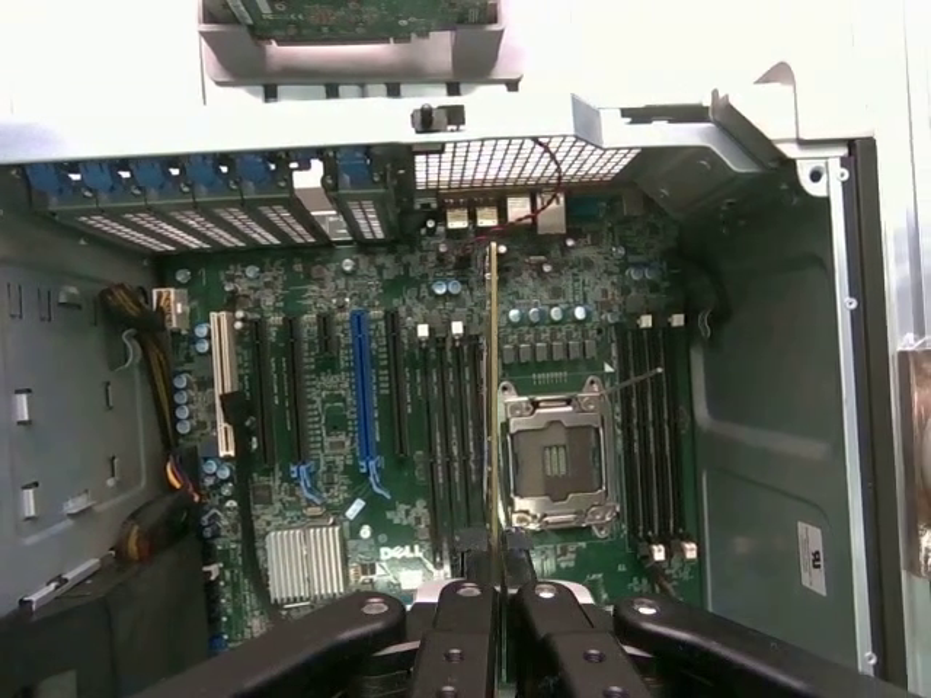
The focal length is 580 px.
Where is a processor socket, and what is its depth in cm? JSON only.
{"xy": [557, 451], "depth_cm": 36.4}
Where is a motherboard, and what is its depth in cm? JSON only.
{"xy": [354, 345], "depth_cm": 34.9}
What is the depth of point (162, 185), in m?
0.237
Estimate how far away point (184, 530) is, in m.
0.323
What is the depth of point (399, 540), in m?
0.358
